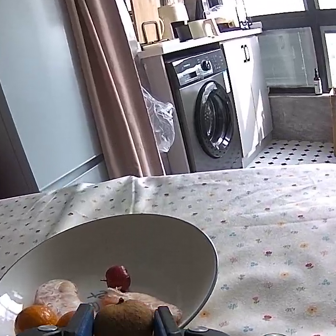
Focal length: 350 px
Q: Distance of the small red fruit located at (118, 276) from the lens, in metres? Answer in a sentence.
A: In camera coordinates, the small red fruit located at (118, 276) has a depth of 0.297m.
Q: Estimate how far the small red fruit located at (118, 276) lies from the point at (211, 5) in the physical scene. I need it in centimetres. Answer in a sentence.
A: Going straight from the point at (211, 5) to the small red fruit located at (118, 276) covers 283.5cm.
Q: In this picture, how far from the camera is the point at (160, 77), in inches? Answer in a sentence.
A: Seen from the camera, the point at (160, 77) lies at a depth of 64.5in.
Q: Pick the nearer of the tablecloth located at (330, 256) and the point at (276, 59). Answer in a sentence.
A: Measured from the camera, the closer of the tablecloth located at (330, 256) and the point at (276, 59) is the tablecloth located at (330, 256).
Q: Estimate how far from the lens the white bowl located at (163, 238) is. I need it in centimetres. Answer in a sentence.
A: The distance between the lens and the white bowl located at (163, 238) is 34.0cm.
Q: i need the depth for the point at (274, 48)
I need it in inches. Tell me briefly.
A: The camera is separated from the point at (274, 48) by 105.4in.
